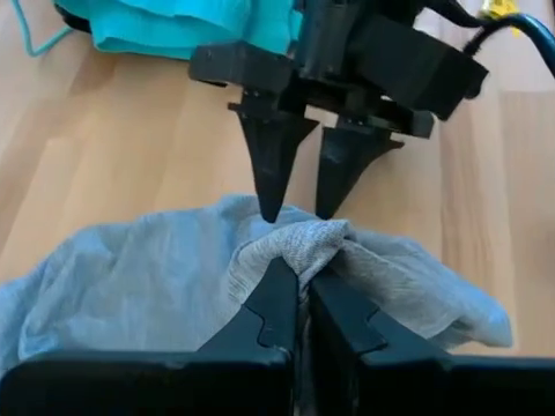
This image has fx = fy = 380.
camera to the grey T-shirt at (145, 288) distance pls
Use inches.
11.3 in
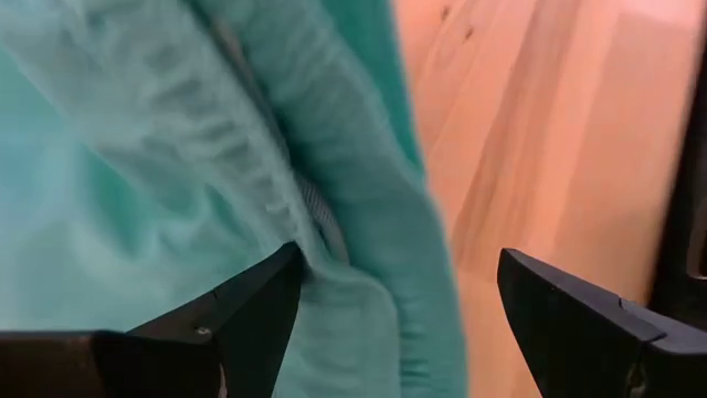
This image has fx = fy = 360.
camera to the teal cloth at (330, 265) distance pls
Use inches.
4.3 in
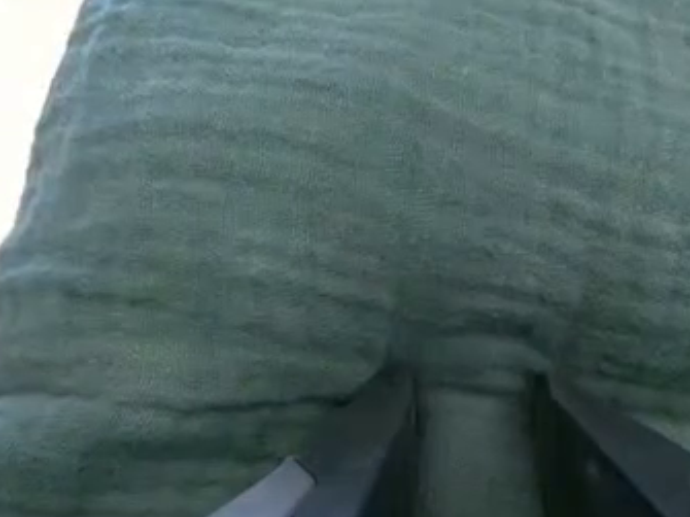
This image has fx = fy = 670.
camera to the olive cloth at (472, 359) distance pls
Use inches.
4.3 in
